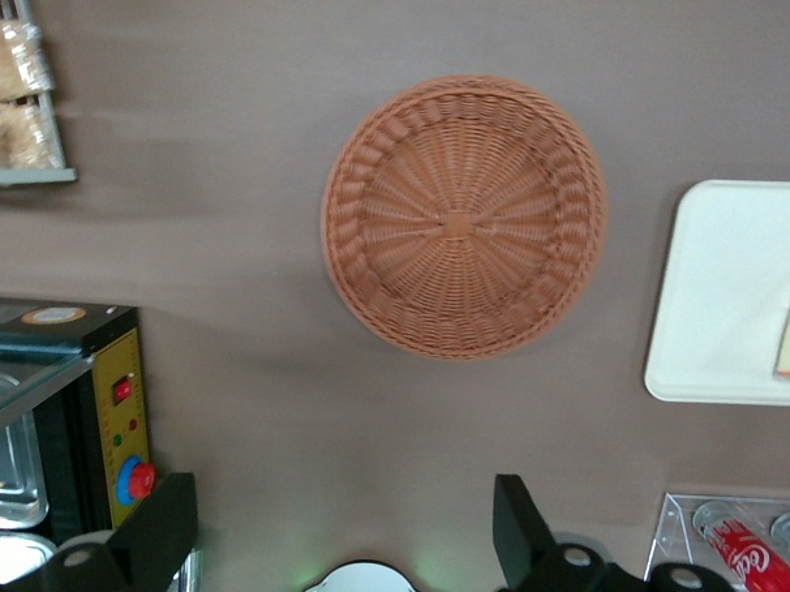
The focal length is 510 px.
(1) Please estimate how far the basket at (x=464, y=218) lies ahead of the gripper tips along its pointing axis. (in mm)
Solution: approximately 416 mm
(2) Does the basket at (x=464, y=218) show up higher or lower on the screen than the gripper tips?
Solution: higher
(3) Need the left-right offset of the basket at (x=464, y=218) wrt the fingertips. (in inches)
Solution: 4.0 in to the right
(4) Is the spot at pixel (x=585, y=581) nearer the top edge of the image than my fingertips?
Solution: no
